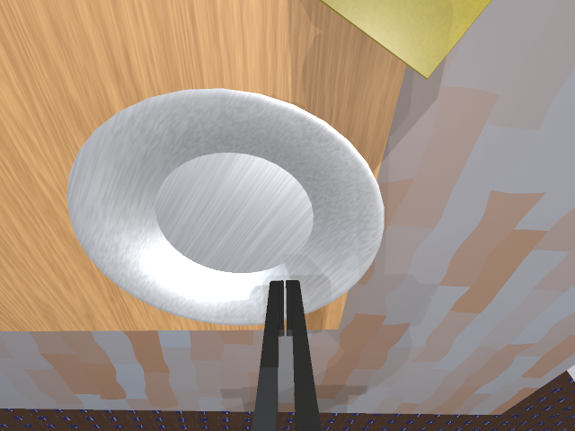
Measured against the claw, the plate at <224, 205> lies left.
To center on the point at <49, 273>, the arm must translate left.
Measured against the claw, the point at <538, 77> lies right.
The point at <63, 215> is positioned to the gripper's left.
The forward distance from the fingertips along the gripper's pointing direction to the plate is 0.025 meters.
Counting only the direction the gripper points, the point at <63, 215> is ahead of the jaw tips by 0.029 meters.
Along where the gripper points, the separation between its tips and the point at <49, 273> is 0.033 meters.
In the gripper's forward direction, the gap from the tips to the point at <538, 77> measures 0.027 meters.
